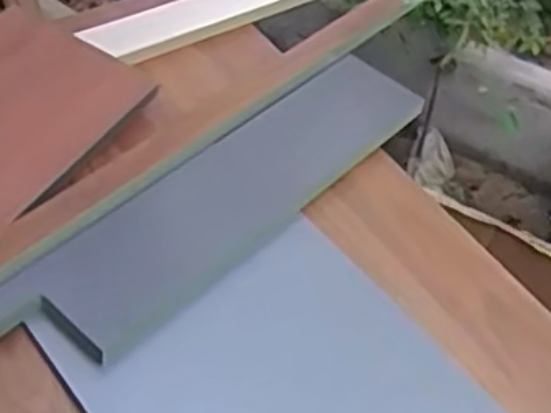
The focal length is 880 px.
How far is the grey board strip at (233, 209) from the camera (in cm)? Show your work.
Endpoints: (58, 326), (384, 76)
True span ~ 33.4 cm
Span in pixels = sqrt((384 - 58)**2 + (326 - 76)**2) = 411 px
Depth = focal length * true span / span in pixels = 880 * 33.4 / 411 = 71.5 cm
